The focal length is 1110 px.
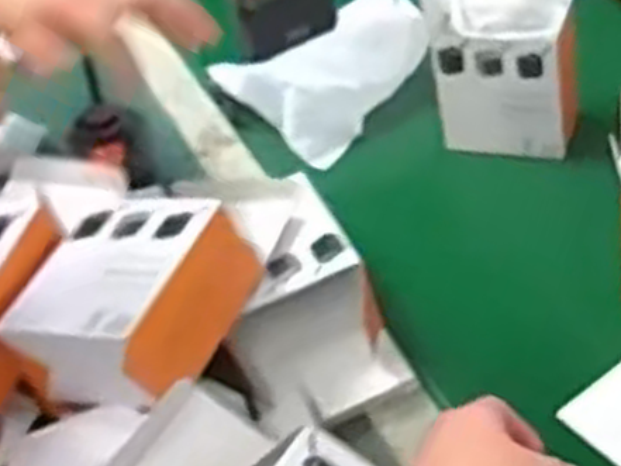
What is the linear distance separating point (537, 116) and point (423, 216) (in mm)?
134

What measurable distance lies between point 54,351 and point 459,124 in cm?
36.6

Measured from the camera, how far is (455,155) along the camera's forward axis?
0.916 metres

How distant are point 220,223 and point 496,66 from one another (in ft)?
0.878

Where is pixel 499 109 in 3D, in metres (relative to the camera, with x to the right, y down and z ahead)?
(0.146, -0.096, 0.851)

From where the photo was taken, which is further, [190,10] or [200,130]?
[200,130]

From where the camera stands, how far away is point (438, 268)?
91.0 centimetres

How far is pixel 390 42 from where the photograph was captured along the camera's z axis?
92.7 centimetres

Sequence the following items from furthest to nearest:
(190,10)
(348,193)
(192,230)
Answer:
1. (348,193)
2. (190,10)
3. (192,230)

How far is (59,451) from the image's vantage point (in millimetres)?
645

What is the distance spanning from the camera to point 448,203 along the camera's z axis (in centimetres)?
91.5

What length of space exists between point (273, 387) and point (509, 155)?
11.13 inches

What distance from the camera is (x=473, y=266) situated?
0.901 m

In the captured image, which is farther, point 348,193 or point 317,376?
point 348,193

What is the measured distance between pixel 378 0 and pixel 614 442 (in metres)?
0.447

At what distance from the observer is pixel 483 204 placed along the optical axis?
90.6cm

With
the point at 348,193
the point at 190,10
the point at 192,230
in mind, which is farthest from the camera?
the point at 348,193

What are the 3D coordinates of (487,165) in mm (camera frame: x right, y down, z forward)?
(147, -56, 908)

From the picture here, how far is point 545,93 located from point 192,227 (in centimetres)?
31.2

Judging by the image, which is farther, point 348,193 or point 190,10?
point 348,193

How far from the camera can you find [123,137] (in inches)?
33.08

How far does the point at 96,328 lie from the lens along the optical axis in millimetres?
638

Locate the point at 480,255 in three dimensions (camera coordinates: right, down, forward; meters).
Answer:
(0.140, 0.018, 0.900)
